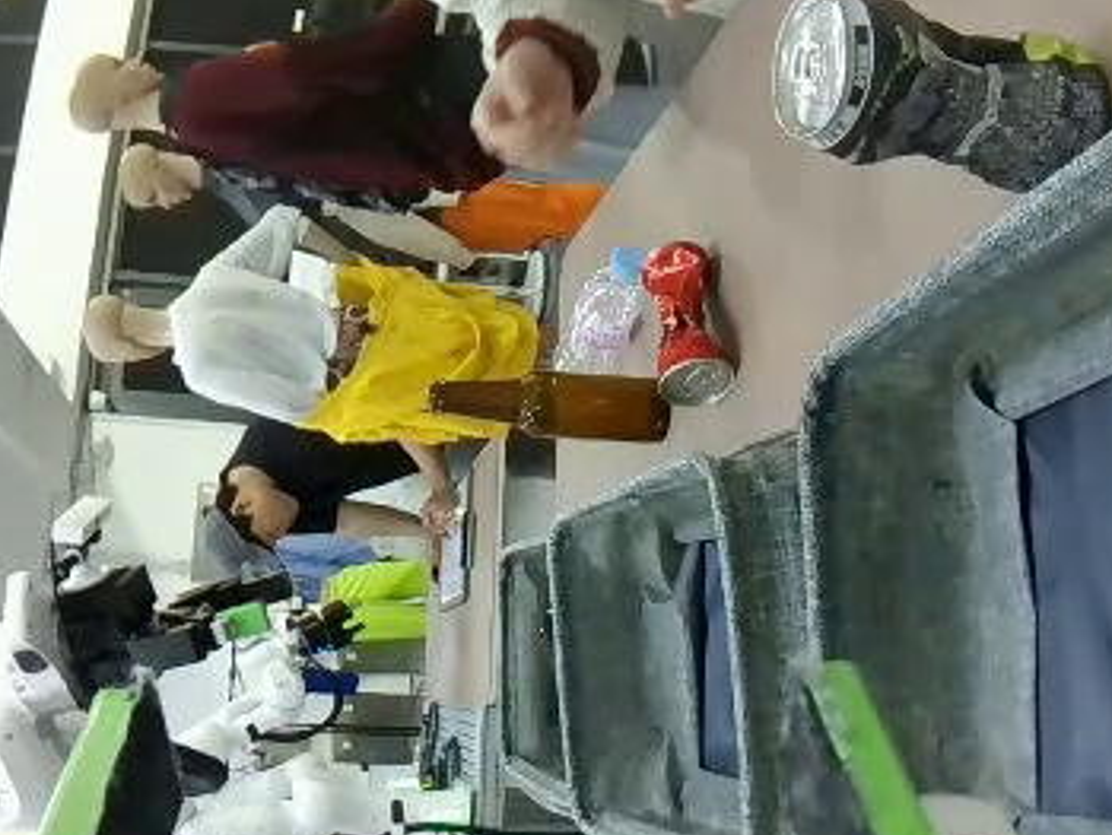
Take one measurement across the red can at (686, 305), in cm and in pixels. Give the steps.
Physical span ≈ 12.0 cm
Edges: (677, 242), (701, 405)
Span in pixels = √((701 - 677)² + (405 - 242)²) = 165 px
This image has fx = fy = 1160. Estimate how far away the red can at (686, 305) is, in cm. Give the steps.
Distance = focal length × physical span / span in pixels = 1160 × 12.0 / 165 = 84.4 cm
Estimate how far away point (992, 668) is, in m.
0.424
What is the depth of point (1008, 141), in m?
0.378
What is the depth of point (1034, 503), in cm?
41.5
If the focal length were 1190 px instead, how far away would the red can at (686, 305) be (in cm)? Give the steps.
Distance = focal length × physical span / span in pixels = 1190 × 12.0 / 165 = 86.5 cm
